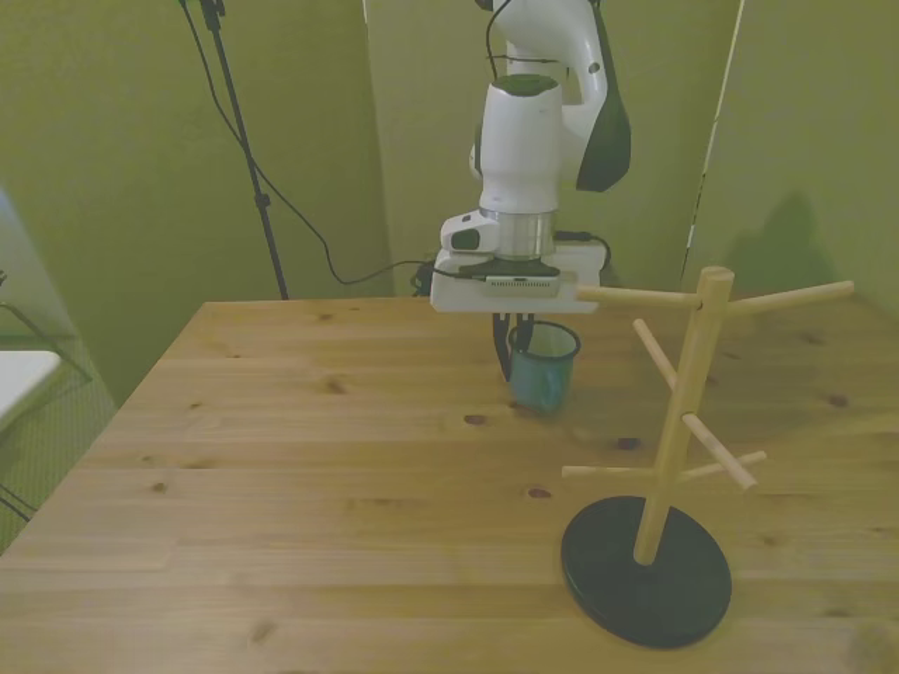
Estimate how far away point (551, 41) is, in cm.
71.4
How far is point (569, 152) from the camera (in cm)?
62.5
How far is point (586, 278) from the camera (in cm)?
63.5
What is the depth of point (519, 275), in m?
0.64
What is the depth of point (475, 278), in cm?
64.1
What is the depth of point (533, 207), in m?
0.58
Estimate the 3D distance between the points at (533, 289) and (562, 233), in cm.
7.2
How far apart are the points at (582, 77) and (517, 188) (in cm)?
22.7
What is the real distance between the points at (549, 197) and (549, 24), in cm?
26.9
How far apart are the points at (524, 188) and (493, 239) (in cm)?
6.2
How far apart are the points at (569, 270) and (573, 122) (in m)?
0.17
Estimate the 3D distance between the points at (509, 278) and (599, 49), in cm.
30.5
